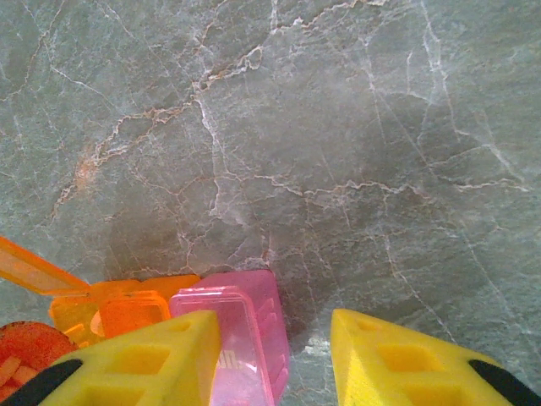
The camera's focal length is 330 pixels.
<question>If you stretched a string from the spot at pixel <321, 341> straight to the spot at pixel <464, 217>, how long would it be, in m?</question>
<answer>0.058 meters</answer>
<question>If you stretched a string from the spot at pixel <216, 293> straight to the spot at pixel <454, 45>, how long would it be, in m?</question>
<answer>0.090 meters</answer>
<question>If you stretched a string from the spot at pixel <21, 273> straight to the spot at pixel <517, 167>, how long would it be, in m?</question>
<answer>0.143 meters</answer>
<question>How far does the spot at pixel <321, 341> lie from the point of view of this shot, in m?</question>
<answer>0.107 meters</answer>
<question>Compute the depth of the spot at pixel <464, 217> in camera coordinates. [m]</question>
<answer>0.087 meters</answer>
<question>Camera distance of the spot at pixel <21, 273>, in m?</question>
<answer>0.100 meters</answer>
<question>How far does the camera sit from the spot at pixel <454, 45>, in m?</question>
<answer>0.082 meters</answer>
